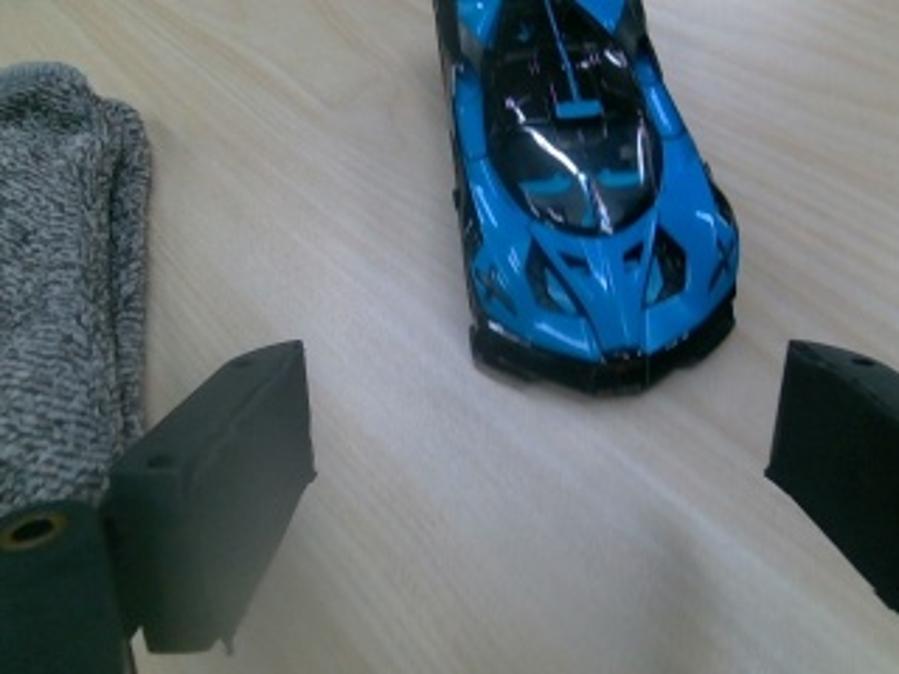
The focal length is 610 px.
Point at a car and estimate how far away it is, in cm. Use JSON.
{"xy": [594, 212], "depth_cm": 15.4}
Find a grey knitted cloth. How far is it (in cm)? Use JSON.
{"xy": [18, 150], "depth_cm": 17.2}
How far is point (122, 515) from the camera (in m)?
0.062
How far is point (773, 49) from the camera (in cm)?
21.8
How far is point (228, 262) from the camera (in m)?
0.177
